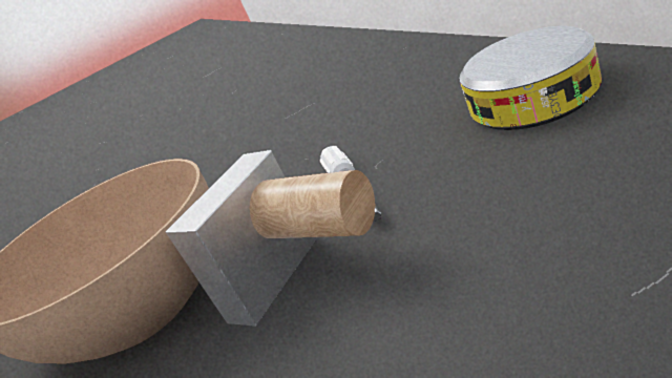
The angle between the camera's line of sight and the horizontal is 26 deg.
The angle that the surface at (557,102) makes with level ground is 90 deg.
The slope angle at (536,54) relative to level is 0 deg.
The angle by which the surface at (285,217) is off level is 73 deg.
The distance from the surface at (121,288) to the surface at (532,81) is 10.0 inches.
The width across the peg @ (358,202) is 1.3 inches.
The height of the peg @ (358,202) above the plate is 2.3 inches.
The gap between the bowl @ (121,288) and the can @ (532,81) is 6.9 inches.
